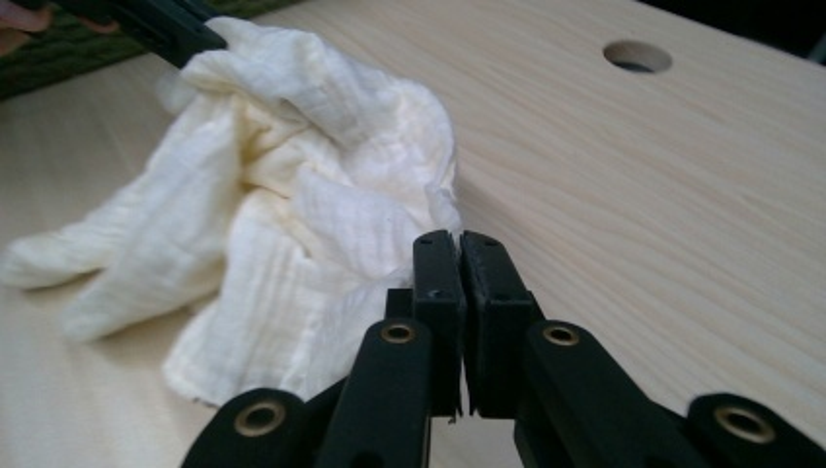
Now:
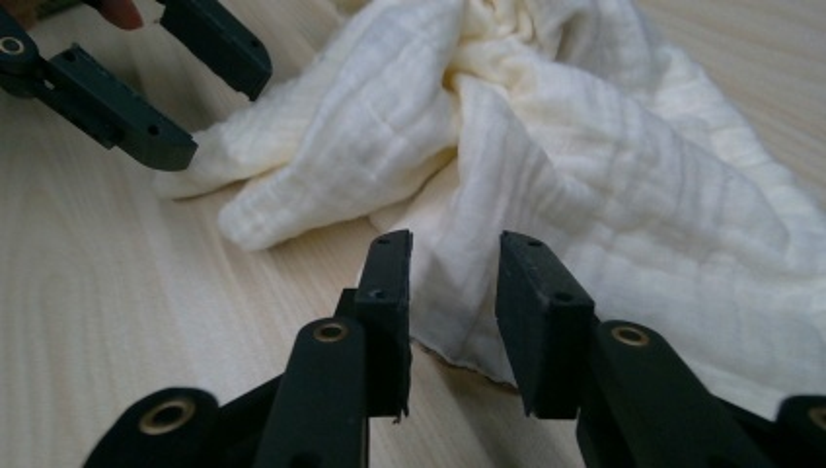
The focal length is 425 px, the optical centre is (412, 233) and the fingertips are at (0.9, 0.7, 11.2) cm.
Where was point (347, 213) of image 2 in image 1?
[157, 310]
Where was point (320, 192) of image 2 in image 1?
[128, 298]
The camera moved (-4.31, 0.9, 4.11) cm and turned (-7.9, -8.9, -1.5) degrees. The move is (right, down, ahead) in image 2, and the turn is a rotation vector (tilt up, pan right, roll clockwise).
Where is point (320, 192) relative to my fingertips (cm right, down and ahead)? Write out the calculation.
In image 1: (128, 298)
Lens distortion: small
Corrected for the turn = (128, 298) rotated by (7.9, 8.9, 1.5) degrees = (217, 230)
Disparity in x = 217 - 320 = -103 px
Pixels from centre = 217 - 412 = -195 px
Depth = (focal length * move right - pixels from centre * move ahead) / disparity = (425 * (-4.31) - (-195) * 4.11) / (-103) = (-1831.75 - (-801.45)) / (-103) = -1030.3 / (-103) = 10.0 cm
Right of the camera = (x - centre x) * depth / focal length = (320 - 412) * 10.0 / 425 = -2.2 cm
Down from the camera = (y - centre y) * depth / focal length = (192 - 233) * 10.0 / 425 = -1.0 cm
Offset = (right, down, depth) - fingertips = (-2.2, -1.0, 10.0) - (0.9, 0.7, 11.2) = (-3.1, -1.7, -1.2) cm
Would closing now pinch that exact spot? no
